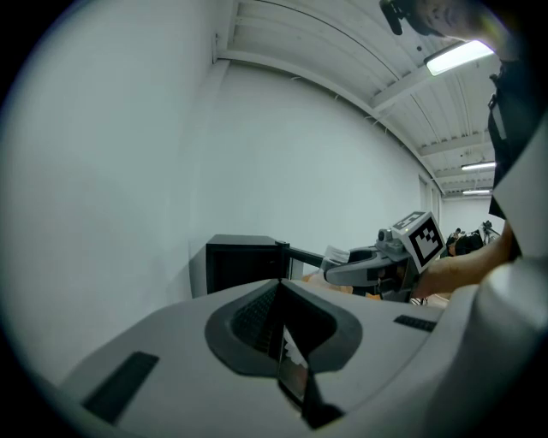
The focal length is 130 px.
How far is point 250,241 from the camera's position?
677 mm

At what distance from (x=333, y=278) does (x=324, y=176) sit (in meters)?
1.119

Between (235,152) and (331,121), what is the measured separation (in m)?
1.128

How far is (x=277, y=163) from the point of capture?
0.987 m

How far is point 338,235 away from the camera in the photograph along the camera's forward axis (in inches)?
46.06

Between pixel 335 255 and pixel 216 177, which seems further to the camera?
pixel 216 177

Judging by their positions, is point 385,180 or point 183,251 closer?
point 183,251

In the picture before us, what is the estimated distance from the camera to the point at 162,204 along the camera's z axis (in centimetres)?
60.1

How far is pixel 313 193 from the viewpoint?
1.083 m

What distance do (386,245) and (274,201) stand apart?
84.1 centimetres

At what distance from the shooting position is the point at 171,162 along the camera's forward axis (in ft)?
2.130

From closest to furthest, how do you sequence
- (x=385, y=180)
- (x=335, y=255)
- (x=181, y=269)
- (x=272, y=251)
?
(x=335, y=255)
(x=272, y=251)
(x=181, y=269)
(x=385, y=180)

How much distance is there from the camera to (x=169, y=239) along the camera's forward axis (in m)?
0.690

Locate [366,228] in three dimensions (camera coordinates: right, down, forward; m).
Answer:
(1.049, 0.124, 1.305)

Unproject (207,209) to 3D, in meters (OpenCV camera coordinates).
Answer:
(-0.468, -0.062, 0.830)

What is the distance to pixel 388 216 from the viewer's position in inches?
57.52

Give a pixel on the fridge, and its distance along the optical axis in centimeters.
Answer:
(241, 266), 60.7 centimeters

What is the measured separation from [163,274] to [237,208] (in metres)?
0.644
